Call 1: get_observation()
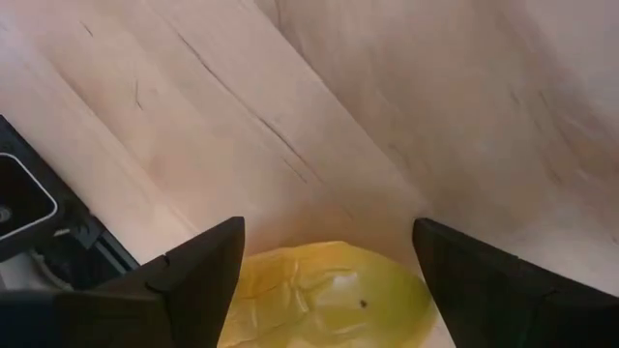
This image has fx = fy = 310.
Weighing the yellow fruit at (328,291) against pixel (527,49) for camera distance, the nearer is pixel (527,49).
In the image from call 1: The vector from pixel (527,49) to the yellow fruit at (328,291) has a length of 8.9 cm.
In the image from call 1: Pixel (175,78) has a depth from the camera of 11.9 cm.
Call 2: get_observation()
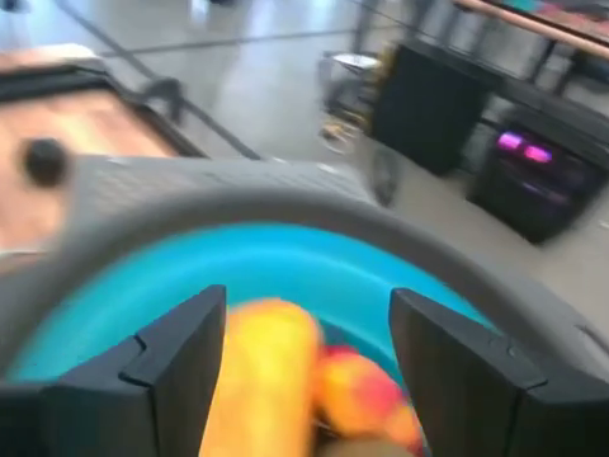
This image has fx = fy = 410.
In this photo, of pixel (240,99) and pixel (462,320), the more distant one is pixel (240,99).
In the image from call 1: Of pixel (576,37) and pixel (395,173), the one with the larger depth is pixel (395,173).
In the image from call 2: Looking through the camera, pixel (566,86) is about 244.2 cm away.
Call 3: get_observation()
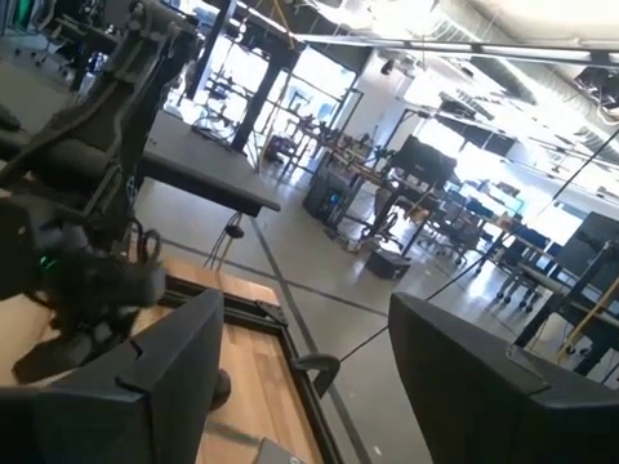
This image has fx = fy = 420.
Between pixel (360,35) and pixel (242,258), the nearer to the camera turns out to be pixel (242,258).
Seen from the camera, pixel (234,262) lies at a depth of 321.9 cm.
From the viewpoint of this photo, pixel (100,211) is 36.5 cm away.
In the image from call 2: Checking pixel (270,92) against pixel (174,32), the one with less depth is pixel (270,92).
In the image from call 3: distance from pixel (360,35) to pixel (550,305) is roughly 382.3 cm
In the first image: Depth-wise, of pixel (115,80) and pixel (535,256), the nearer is pixel (535,256).
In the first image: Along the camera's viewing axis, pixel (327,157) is 11.1 cm out.
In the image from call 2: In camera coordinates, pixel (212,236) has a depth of 18.1 cm.
